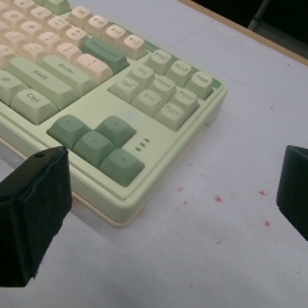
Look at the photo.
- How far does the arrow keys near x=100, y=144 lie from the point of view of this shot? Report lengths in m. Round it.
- 0.15 meters.
